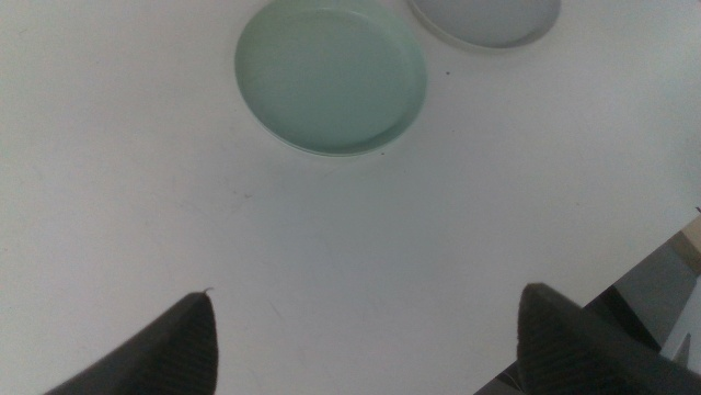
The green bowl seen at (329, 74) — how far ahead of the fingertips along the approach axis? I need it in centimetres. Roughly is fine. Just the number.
40

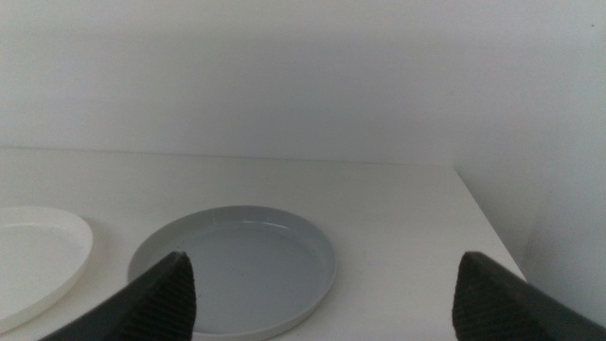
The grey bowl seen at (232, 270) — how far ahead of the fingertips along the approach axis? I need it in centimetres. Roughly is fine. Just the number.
25

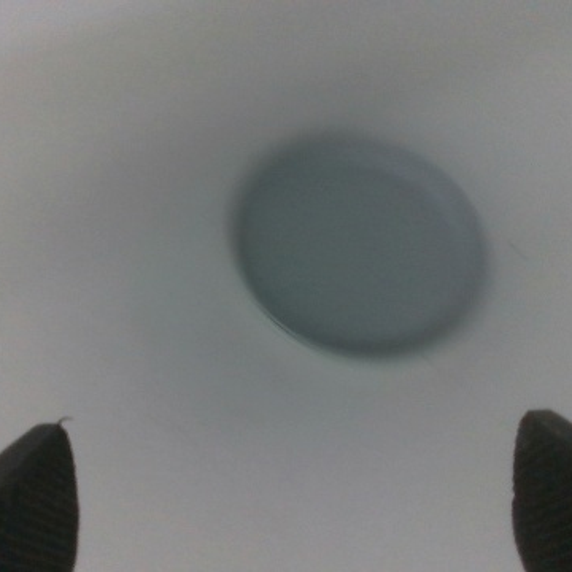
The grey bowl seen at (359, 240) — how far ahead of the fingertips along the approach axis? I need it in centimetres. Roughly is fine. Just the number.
40

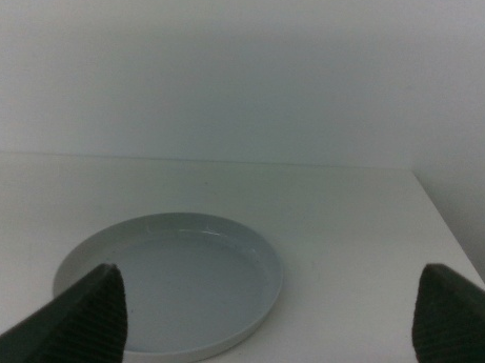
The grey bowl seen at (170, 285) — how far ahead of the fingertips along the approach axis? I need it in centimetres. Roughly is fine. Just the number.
25

